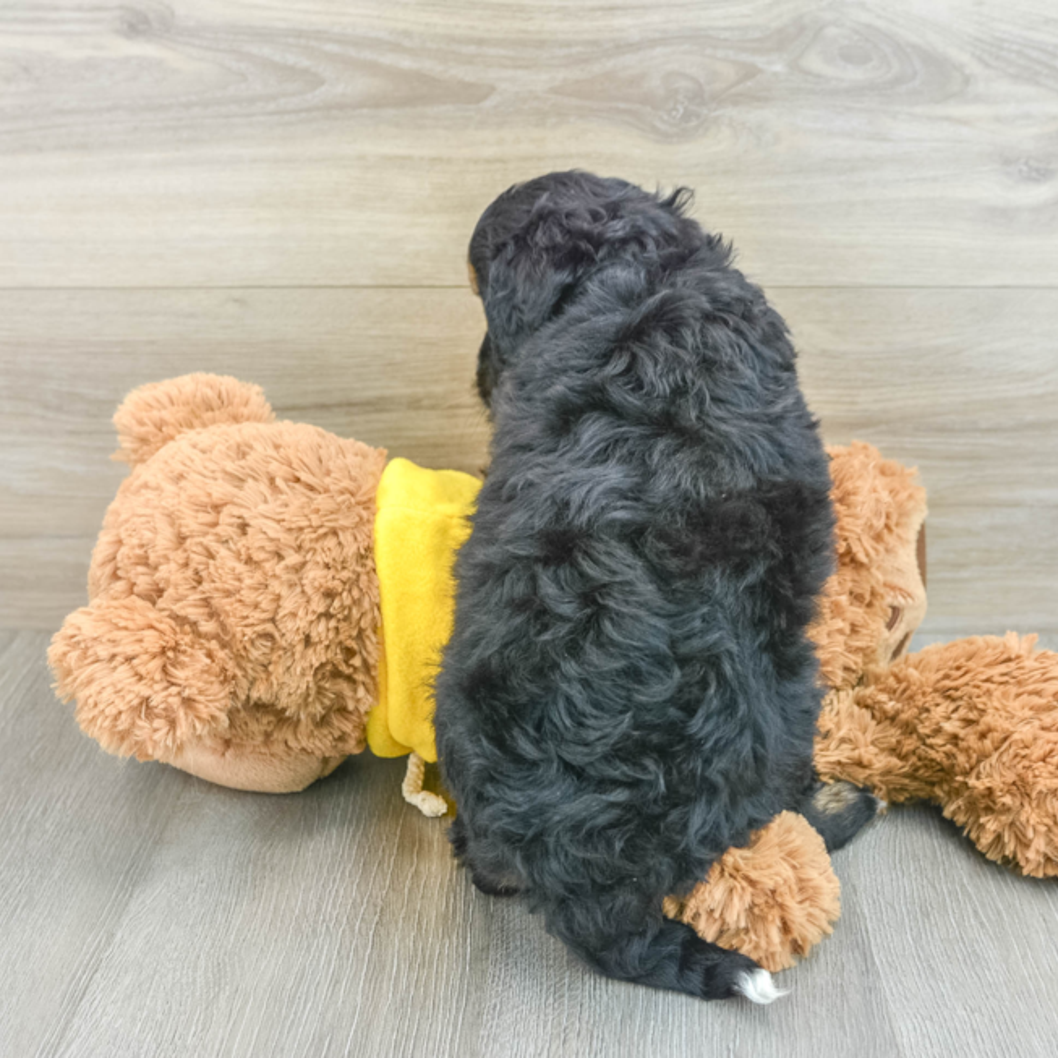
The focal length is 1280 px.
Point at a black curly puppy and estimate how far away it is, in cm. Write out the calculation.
Location: (631, 574)
Edge pixels: (631, 185), (631, 976)
Size in the image = 976 − 185 = 791 px
Real size ≈ 27.5 cm
Depth = focal length × real size ÷ size in the image = 1280 × 27.5 ÷ 791 = 44.5 cm
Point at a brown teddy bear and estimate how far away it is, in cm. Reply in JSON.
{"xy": [357, 626], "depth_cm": 51.5}
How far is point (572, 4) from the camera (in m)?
0.582
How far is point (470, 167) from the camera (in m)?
0.605
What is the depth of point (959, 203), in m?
0.618
